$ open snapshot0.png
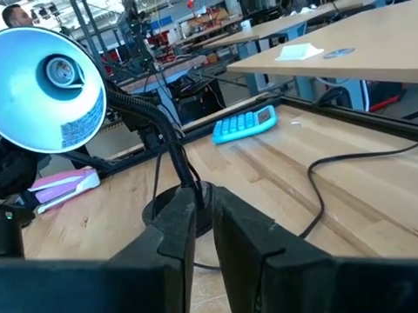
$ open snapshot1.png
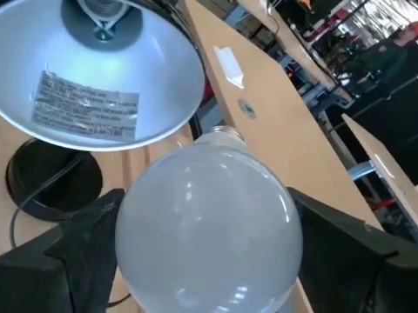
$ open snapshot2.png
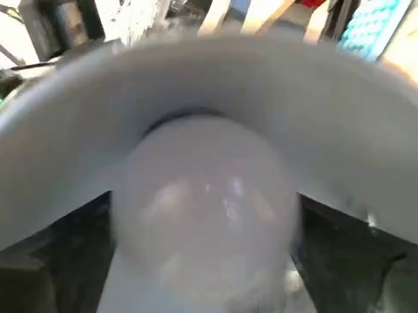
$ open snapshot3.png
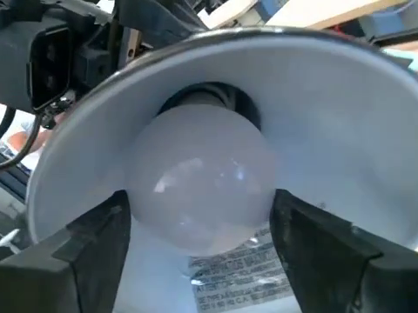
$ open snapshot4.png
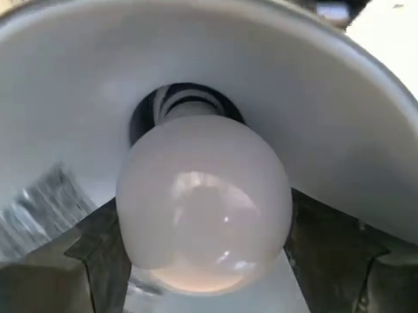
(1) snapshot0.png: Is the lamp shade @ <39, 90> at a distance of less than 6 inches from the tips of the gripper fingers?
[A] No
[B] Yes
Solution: A
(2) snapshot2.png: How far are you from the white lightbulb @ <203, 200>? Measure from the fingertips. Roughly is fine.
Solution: 1 inch
